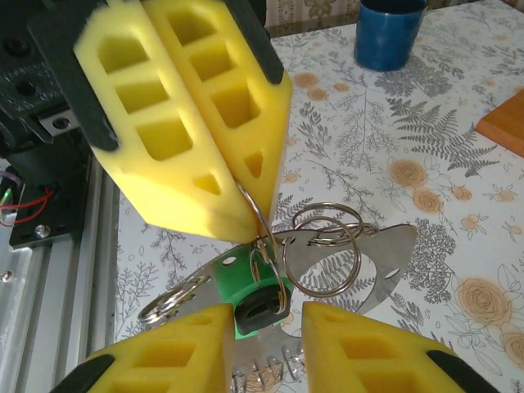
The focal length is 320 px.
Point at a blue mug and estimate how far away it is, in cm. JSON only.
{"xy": [389, 33], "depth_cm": 42.9}
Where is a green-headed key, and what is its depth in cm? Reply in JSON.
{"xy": [250, 297], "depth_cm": 9.5}
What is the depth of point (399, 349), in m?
0.064
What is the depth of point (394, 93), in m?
0.446
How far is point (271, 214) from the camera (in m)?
0.081
